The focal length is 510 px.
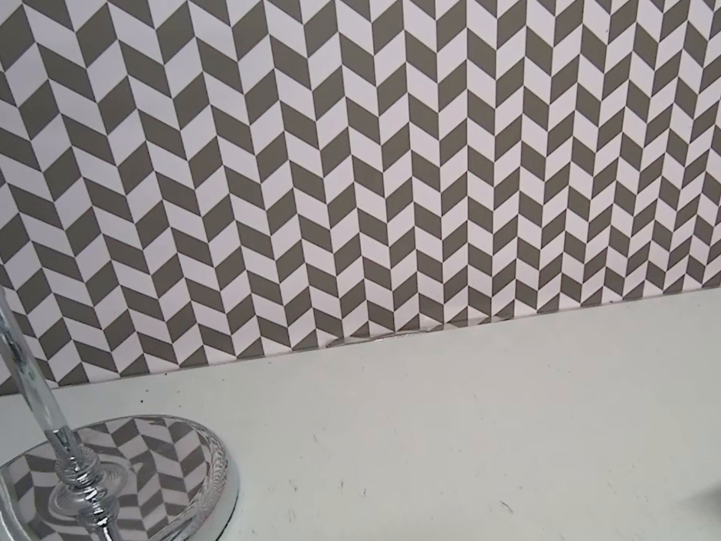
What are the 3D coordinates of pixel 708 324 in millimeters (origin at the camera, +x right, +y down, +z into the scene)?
(313, 46, 437)

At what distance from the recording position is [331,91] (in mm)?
426

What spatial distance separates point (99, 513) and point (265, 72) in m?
0.302

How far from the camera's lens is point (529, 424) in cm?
33.4

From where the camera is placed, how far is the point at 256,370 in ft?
1.415

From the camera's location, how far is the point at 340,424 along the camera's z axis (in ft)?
1.167

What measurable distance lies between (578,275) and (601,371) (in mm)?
153

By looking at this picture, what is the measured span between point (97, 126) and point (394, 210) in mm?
235

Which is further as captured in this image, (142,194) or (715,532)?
(142,194)

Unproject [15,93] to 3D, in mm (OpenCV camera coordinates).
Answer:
(-236, -110, 395)

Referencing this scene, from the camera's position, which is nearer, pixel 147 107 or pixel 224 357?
pixel 147 107

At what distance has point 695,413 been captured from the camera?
32.6 centimetres

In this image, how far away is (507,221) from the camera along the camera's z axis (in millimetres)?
491

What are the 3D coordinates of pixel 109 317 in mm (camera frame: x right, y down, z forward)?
(-211, 42, 455)

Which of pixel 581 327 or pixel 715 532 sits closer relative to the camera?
pixel 715 532

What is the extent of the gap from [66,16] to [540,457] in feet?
1.357

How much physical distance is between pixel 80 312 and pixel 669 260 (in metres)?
0.569

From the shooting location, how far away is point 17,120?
40.1 centimetres

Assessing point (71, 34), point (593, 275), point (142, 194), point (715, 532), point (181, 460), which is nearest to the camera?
point (715, 532)

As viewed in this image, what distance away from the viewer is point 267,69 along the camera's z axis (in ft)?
1.353

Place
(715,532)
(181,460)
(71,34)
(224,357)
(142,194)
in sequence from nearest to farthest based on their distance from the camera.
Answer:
(715,532), (181,460), (71,34), (142,194), (224,357)

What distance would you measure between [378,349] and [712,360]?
0.271m

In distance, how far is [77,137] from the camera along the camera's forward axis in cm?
40.9
